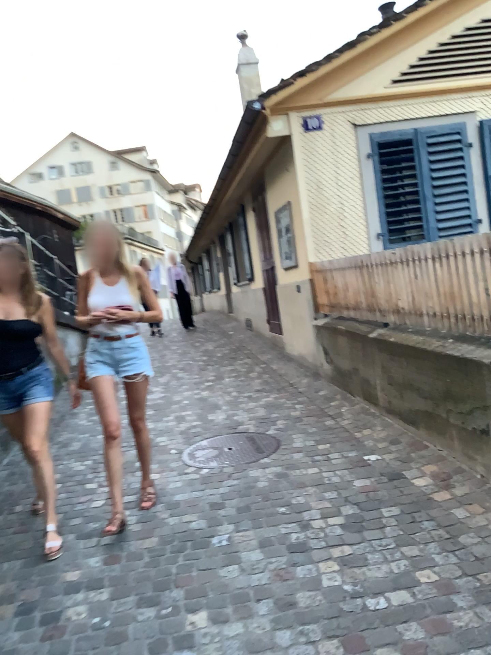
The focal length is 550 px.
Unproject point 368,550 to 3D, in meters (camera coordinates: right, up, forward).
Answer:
(0.56, -1.04, 2.46)

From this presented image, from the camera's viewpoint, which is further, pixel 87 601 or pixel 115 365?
pixel 115 365

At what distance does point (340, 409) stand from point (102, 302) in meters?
2.43

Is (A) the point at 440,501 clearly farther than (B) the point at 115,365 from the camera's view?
No

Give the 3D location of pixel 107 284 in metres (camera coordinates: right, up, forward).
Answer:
(-0.79, 0.21, 3.15)

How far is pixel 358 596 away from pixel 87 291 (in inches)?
83.6

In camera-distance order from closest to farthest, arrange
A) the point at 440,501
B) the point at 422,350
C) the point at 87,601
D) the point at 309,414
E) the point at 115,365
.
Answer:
the point at 87,601 → the point at 440,501 → the point at 115,365 → the point at 422,350 → the point at 309,414

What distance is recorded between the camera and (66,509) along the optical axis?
324 cm

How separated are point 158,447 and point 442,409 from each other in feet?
6.94

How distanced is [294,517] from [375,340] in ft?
5.80

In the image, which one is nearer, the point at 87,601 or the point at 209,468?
the point at 87,601

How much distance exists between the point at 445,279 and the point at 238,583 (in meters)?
2.09

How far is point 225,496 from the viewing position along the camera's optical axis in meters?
3.19

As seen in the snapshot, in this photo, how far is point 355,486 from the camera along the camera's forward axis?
313 cm

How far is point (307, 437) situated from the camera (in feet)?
13.4

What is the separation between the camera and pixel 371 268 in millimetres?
4262

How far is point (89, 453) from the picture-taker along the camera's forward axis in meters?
4.24

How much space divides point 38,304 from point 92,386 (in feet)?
1.84

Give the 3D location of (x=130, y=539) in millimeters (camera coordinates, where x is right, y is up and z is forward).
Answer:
(-583, -1122, 2791)

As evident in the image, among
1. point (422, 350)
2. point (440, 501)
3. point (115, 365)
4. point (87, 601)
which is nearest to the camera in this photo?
point (87, 601)

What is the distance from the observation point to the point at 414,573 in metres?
2.27

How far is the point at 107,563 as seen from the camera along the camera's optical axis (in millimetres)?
2594

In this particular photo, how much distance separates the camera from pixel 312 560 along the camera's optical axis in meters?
2.43
